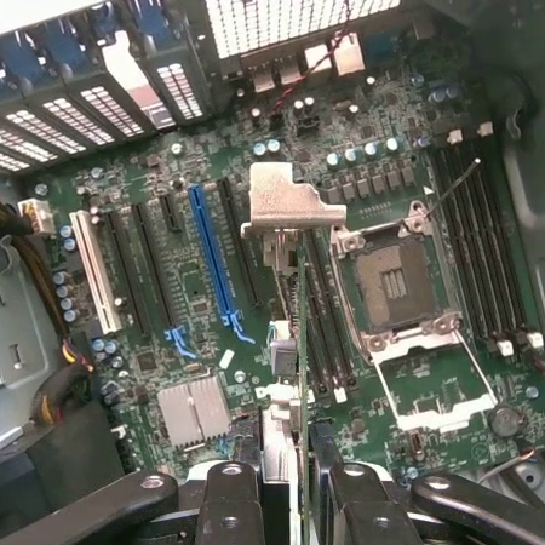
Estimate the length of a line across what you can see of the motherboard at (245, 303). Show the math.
Actual size: about 30.3 cm
Opposite edges: (91, 341), (517, 237)
Apparent size = sqrt((517 - 91)^2 + (341 - 237)^2) = 439 px
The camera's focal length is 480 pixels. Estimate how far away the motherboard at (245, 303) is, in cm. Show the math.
Depth = focal length * actual size / apparent size = 480 * 30.3 / 439 = 33.1 cm
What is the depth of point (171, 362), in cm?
33.8
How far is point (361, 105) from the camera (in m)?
0.32
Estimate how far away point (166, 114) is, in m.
0.30
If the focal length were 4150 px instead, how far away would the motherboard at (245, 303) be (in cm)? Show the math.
Depth = focal length * actual size / apparent size = 4150 * 30.3 / 439 = 286.4 cm
